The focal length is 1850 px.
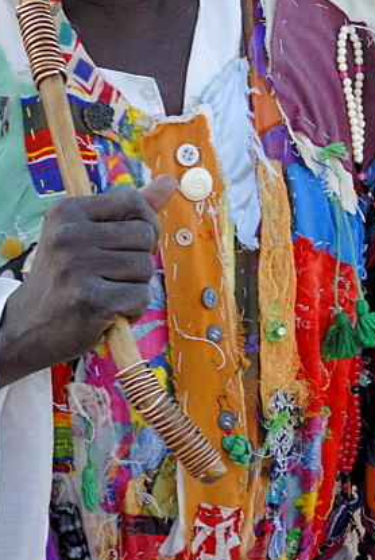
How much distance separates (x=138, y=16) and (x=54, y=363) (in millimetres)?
493

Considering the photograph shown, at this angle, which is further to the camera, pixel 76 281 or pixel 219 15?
pixel 219 15

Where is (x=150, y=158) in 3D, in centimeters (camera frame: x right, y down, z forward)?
(-4, -13, 203)

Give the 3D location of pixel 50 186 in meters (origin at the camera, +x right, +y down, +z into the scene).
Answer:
(-0.15, -0.10, 1.97)

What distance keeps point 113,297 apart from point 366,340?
0.45 metres

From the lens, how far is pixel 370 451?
7.31 ft

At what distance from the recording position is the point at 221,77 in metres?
2.09

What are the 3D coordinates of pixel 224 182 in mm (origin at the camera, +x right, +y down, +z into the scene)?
(41, -107, 2041)

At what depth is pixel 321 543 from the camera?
217 cm

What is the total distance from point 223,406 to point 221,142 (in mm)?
296

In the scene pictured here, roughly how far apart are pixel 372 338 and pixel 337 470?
16 cm

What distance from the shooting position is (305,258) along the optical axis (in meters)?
2.07

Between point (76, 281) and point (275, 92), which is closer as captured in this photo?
point (76, 281)

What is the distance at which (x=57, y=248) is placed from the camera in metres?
1.76

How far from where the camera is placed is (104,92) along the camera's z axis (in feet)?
6.68

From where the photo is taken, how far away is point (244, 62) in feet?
6.95

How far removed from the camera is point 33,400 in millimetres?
1882

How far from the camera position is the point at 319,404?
208 centimetres

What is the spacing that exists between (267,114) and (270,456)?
385 millimetres

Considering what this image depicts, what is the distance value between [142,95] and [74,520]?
0.47 meters
